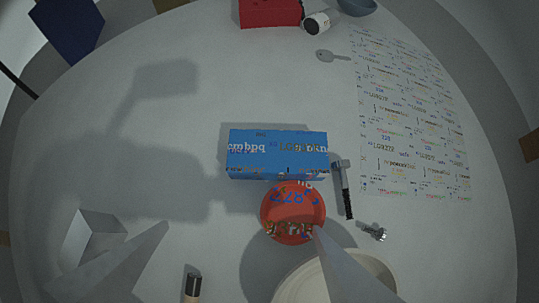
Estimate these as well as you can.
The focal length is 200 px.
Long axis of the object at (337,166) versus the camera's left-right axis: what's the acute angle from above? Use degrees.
85°.

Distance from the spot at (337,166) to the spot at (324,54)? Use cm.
16.4 centimeters.

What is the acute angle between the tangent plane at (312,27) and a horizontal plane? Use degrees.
90°.

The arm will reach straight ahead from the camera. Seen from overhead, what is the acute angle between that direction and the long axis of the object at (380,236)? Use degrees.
67°.

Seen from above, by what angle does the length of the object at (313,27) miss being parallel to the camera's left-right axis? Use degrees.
45°.

